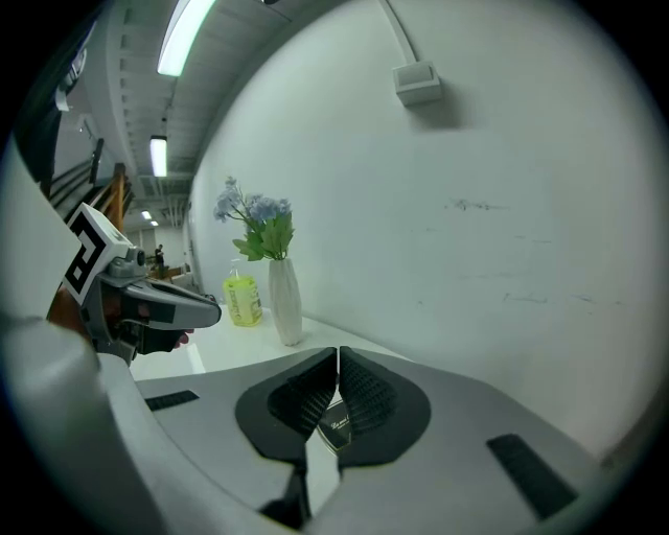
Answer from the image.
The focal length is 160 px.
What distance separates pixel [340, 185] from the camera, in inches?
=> 14.3 in
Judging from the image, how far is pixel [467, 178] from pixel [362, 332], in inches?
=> 16.1 in
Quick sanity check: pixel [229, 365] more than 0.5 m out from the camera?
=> no
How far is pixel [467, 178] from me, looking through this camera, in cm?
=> 20.7 cm
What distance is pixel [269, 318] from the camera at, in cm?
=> 49.8 cm
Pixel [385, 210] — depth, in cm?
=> 31.1 cm
